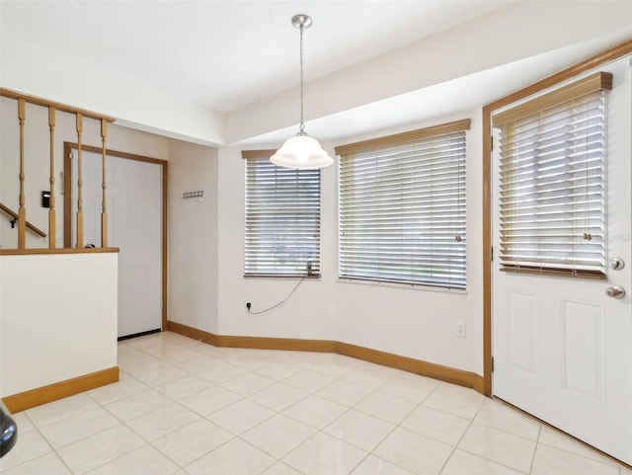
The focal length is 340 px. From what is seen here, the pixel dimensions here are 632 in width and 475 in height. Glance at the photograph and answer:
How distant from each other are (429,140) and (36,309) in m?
3.36

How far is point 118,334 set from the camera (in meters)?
3.96

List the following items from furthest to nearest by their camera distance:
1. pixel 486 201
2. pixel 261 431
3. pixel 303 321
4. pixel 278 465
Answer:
pixel 303 321 > pixel 486 201 > pixel 261 431 > pixel 278 465

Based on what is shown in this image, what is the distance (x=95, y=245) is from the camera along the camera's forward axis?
3.81m

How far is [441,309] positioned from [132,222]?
363cm

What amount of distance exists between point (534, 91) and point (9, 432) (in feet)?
9.62

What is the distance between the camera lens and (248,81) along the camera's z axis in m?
2.97

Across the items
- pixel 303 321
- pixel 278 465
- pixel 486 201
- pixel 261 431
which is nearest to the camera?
pixel 278 465

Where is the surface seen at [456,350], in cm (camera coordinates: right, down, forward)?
(118, 94, 281)

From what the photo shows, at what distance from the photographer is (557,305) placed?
2150 mm

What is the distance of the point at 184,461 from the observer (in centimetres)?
184

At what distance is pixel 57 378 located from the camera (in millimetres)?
2545

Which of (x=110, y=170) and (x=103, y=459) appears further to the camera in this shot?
(x=110, y=170)

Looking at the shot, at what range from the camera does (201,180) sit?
402 cm

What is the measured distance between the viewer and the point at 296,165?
7.52 ft

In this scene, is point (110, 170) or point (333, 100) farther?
point (110, 170)

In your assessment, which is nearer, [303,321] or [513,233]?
[513,233]

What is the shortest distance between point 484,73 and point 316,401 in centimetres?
252

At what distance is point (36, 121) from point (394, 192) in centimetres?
358

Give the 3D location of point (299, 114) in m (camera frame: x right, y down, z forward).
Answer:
(-0.15, -1.12, 3.06)

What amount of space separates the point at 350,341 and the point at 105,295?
2.29 meters

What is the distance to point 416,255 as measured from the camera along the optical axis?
9.98ft

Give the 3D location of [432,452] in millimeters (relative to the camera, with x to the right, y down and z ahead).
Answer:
(661, 1226, 1920)
